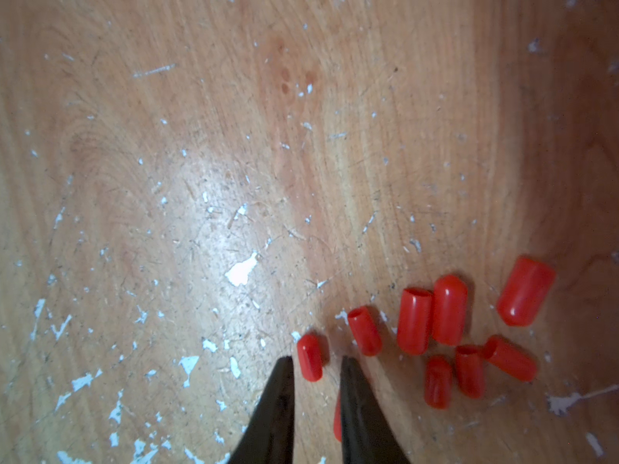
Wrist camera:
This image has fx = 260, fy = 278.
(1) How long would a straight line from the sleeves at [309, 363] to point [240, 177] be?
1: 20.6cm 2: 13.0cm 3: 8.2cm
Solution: 3
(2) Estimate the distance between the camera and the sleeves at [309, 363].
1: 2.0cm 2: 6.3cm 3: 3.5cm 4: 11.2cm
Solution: 4
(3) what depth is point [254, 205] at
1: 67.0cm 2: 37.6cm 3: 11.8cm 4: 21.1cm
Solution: 3
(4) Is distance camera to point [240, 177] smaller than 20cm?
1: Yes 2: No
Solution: 1
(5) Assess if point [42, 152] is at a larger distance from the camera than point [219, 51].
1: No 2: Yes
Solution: 2
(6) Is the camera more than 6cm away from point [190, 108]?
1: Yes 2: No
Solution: 1
